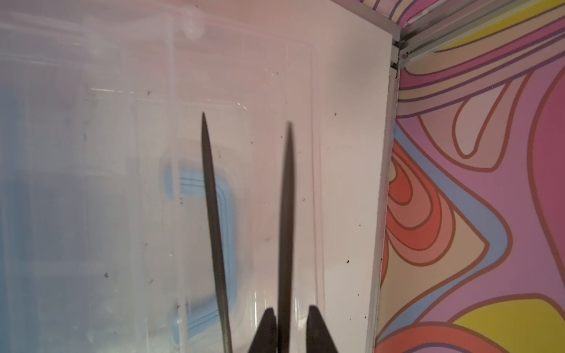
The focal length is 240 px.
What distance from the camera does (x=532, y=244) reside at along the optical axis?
8.67 inches

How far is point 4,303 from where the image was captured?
16.2 cm

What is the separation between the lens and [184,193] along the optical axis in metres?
0.21

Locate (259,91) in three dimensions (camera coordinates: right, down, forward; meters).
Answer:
(-0.023, -0.078, 0.240)

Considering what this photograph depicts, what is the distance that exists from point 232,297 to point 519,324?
10.64 inches

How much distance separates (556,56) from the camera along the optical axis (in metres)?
0.23

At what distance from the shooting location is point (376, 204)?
304 millimetres

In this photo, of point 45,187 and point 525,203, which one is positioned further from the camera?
point 525,203

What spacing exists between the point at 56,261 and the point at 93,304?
39 millimetres

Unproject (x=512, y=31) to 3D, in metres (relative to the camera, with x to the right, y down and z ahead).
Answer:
(0.250, -0.147, 0.260)

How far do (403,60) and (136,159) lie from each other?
1.258ft

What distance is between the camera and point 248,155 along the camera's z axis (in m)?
0.23

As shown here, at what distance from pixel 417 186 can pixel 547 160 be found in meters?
0.13

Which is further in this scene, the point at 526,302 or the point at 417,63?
the point at 417,63

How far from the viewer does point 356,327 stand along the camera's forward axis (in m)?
0.29

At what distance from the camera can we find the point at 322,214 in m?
0.27

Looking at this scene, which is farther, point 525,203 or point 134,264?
point 525,203
